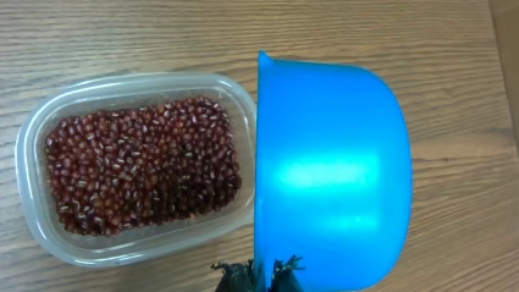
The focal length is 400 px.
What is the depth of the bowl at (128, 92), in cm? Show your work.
True size ≈ 12.1 cm
Edges: (128, 76), (150, 258)
Apparent size = √((150 − 128)² + (258 − 76)²) = 183 px
Depth = focal length × true size / apparent size = 400 × 12.1 / 183 = 26.4 cm
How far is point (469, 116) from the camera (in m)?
0.52
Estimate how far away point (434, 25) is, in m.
0.50
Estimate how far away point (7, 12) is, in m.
0.29
